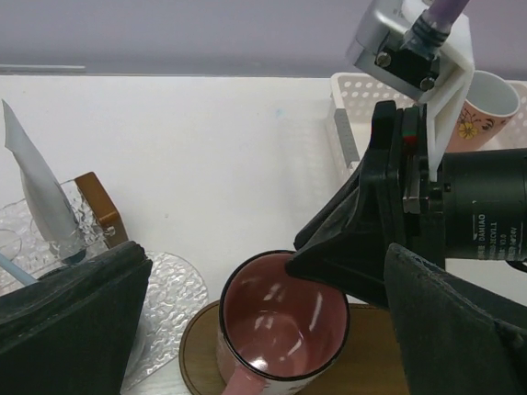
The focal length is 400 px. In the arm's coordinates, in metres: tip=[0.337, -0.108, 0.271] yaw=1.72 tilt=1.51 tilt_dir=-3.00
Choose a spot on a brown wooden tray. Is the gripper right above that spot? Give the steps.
Brown wooden tray: pixel (359, 389)
Where the gripper would land: (233, 388)
Offset right in the image ~ 0.110 m
Offset up in the image ~ -0.001 m
Image right, in the arm's axes = (cos(yaw), sin(yaw)) = (cos(1.72), sin(1.72)) = (-0.149, 0.989)
Image up, in the arm's axes = (-sin(yaw), cos(yaw)) = (-0.989, -0.149)
Move = offset right * image right + offset up * image up = 0.110 * (-0.149, 0.989) + (-0.001) * (-0.989, -0.149) = (-0.015, 0.109) m
New position = tip + move = (0.337, -0.108) + (-0.015, 0.109) = (0.322, 0.001) m
Length of the move = sqrt((-0.015)**2 + 0.109**2) = 0.110 m
Lined up (within 0.02 m)? 0.110 >= 0.02, so no
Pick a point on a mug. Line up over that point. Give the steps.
Mug: pixel (283, 326)
Where the gripper would land: (233, 388)
Offset right in the image ~ 0.037 m
Offset up in the image ~ 0.037 m
Image right, in the arm's axes = (cos(yaw), sin(yaw)) = (cos(1.72), sin(1.72)) = (-0.149, 0.989)
Image up, in the arm's axes = (-sin(yaw), cos(yaw)) = (-0.989, -0.149)
Move = offset right * image right + offset up * image up = 0.037 * (-0.149, 0.989) + 0.037 * (-0.989, -0.149) = (-0.042, 0.031) m
New position = tip + move = (0.337, -0.108) + (-0.042, 0.031) = (0.295, -0.077) m
Length of the move = sqrt((-0.042)**2 + 0.031**2) = 0.052 m
Lined up to begin with (within 0.02 m)? 0.052 >= 0.02, so no
